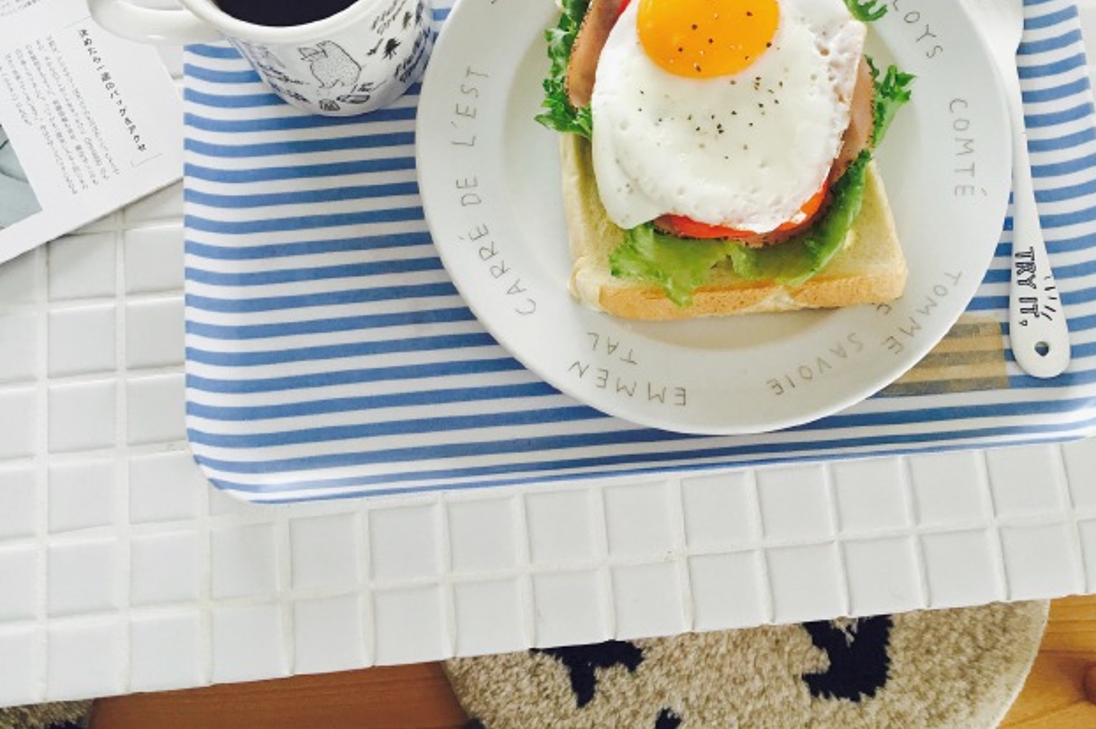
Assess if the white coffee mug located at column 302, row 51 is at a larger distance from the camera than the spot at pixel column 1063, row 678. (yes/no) no
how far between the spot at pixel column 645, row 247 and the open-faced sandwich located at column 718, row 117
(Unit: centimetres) I'd say 5.1 cm.
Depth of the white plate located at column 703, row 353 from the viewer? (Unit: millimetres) Depth: 590 mm.
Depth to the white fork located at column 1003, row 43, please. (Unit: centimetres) Its depth is about 62.1 cm.
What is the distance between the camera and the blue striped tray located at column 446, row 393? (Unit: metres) Around 0.606 m.
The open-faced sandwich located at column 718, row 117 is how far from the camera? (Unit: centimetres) Somewhere near 55.7 cm.
